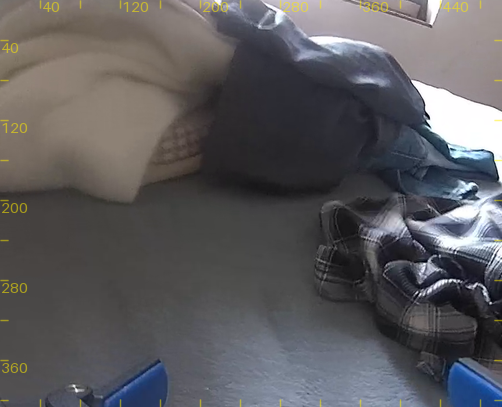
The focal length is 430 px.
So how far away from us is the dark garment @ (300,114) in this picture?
about 38.1 cm
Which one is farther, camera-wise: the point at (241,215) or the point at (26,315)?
the point at (241,215)
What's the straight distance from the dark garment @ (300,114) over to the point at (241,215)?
about 10.4 cm
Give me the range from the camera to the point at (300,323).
about 27.4 cm
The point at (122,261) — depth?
about 29.5 cm
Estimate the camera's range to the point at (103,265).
about 28.7 cm
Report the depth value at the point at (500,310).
about 25.7 cm
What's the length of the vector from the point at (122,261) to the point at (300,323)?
about 12.9 cm
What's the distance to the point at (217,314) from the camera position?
about 26.9 cm
